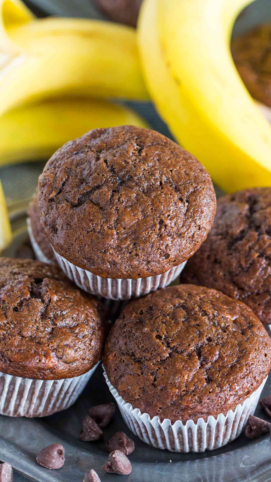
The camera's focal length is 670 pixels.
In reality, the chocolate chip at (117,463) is 11 millimetres wide.
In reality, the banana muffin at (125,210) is 75 millimetres wide.
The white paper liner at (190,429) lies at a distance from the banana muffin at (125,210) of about 98 millimetres.
